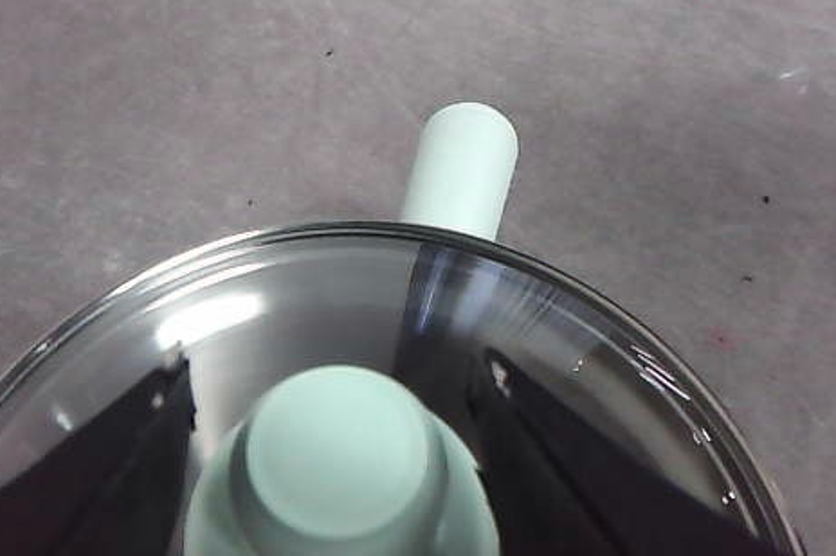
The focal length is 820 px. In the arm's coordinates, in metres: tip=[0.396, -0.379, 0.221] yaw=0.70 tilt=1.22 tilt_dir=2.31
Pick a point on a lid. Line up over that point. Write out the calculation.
Lid: pixel (400, 299)
Where the gripper would land: (338, 379)
Offset right in the image ≈ 0.010 m
Offset up in the image ≈ 0.057 m
Image right, in the arm's axes = (cos(yaw), sin(yaw)) = (cos(0.70), sin(0.70)) = (0.765, 0.644)
Image up, in the arm's axes = (-sin(yaw), cos(yaw)) = (-0.644, 0.765)
Move = offset right × image right + offset up × image up = 0.010 × (0.765, 0.644) + 0.057 × (-0.644, 0.765) = (-0.029, 0.050) m
Goal = tip + move = (0.396, -0.379) + (-0.029, 0.050) = (0.367, -0.329) m
Length of the move = √((-0.029)² + 0.050²) = 0.058 m
Lined up before the move (within 0.02 m)? 0.058 ≥ 0.02, so no
